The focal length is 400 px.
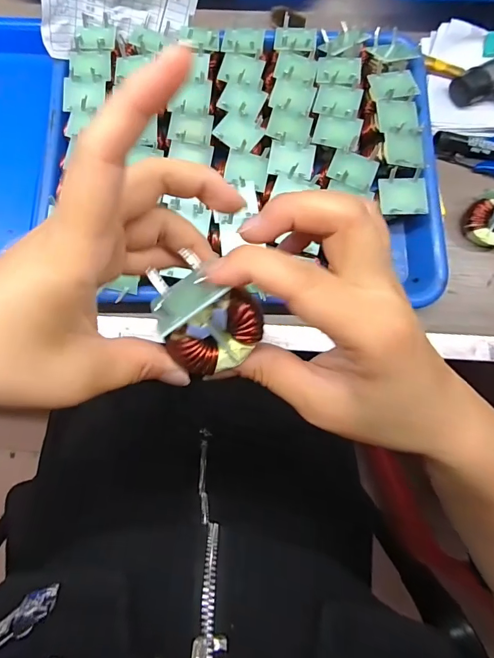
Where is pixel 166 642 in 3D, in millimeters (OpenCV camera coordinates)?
(-40, 137, 211)

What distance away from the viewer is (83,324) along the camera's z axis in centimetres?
14.0

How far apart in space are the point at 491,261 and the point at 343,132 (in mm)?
169

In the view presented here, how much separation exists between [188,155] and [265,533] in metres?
0.372

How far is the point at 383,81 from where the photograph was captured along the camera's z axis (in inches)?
12.62

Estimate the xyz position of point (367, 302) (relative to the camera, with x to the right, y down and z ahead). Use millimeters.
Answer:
(44, -12, 158)

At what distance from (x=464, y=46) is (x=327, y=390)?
378mm

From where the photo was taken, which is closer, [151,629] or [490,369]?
[151,629]

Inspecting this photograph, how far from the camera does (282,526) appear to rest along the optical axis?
1.486ft

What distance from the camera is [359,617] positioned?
227 mm

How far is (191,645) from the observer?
0.214 meters

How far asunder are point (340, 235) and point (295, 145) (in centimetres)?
19.5

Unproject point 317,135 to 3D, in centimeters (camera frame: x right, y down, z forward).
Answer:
(5.7, -16.1, 31.5)

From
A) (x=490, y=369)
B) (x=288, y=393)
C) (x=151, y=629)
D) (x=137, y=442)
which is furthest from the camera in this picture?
(x=490, y=369)

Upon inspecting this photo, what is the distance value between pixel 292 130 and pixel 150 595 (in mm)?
315

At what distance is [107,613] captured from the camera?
204 millimetres

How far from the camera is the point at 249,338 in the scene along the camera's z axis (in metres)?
0.181

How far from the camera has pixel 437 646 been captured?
0.765 feet

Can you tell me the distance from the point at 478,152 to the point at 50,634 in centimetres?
43.2

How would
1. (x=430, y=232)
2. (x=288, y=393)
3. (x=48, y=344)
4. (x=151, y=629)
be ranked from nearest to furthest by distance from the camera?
(x=48, y=344) → (x=288, y=393) → (x=151, y=629) → (x=430, y=232)

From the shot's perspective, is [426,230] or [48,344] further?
[426,230]

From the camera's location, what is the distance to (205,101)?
0.303 m

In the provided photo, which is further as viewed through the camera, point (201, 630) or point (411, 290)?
point (411, 290)
